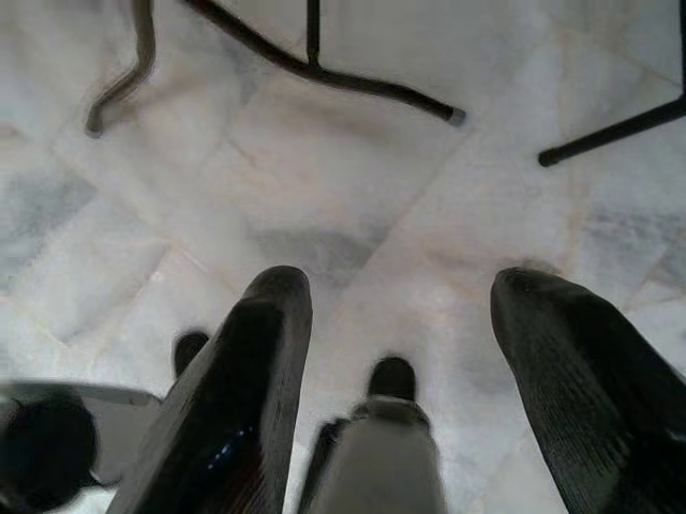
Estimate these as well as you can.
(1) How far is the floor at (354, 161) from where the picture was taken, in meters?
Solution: 0.676 m
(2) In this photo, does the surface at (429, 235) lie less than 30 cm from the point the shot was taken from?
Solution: No
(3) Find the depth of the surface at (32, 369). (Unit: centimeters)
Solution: 70.8 cm
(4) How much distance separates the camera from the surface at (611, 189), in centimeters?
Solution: 62.5 cm
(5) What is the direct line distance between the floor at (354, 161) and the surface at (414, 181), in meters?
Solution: 0.098 m
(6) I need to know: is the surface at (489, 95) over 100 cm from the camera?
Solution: No
